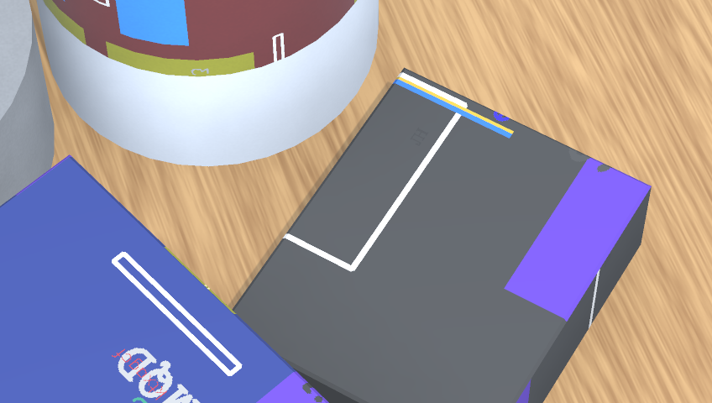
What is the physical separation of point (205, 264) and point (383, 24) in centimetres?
8.6

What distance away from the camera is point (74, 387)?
1.695 feet

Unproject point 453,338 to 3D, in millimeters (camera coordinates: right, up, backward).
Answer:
(23, -32, -556)

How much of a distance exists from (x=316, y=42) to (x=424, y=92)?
0.03 meters

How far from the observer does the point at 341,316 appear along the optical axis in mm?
560

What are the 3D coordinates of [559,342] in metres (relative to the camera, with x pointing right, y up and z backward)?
(0.047, -0.033, -0.563)

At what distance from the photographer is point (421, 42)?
63.6 centimetres

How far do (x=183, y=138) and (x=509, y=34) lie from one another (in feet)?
0.31

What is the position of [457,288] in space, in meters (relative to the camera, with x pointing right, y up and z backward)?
(0.024, -0.020, -0.563)

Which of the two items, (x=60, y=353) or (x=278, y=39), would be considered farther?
(x=278, y=39)

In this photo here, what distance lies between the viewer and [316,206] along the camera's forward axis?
1.888ft

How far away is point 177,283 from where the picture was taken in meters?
0.53

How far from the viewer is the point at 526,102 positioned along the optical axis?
0.63 metres

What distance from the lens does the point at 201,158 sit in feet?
2.01

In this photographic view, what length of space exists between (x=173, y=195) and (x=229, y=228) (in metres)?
0.02

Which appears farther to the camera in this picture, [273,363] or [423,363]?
[423,363]

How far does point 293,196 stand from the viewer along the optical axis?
0.61 m

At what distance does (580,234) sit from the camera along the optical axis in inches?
22.48

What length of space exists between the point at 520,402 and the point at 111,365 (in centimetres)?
9.7

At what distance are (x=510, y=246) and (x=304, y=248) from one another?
0.05 meters
